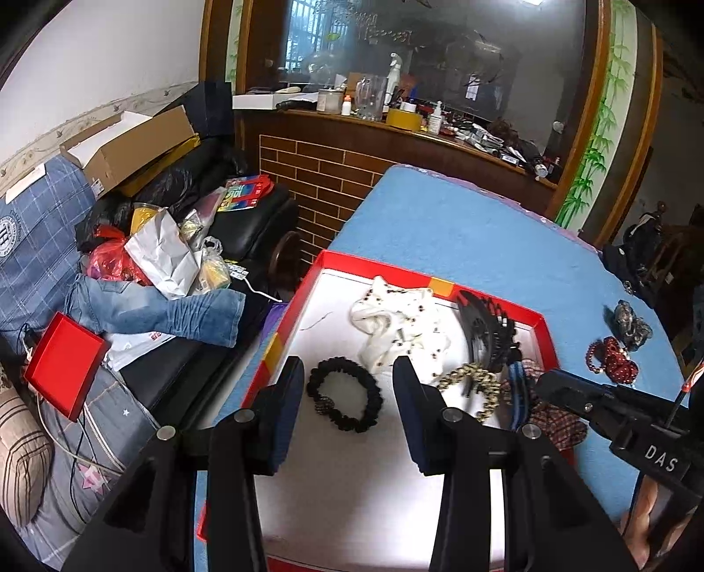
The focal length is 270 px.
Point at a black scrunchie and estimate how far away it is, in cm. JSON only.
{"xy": [346, 398], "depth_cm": 18.7}
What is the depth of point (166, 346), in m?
0.547
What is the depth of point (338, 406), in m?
0.182
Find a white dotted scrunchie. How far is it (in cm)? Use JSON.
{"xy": [398, 328], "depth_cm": 20.6}
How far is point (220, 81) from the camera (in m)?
0.775
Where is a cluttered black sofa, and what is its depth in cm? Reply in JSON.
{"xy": [176, 247], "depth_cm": 59.2}
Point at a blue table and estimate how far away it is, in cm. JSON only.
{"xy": [462, 229], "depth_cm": 42.8}
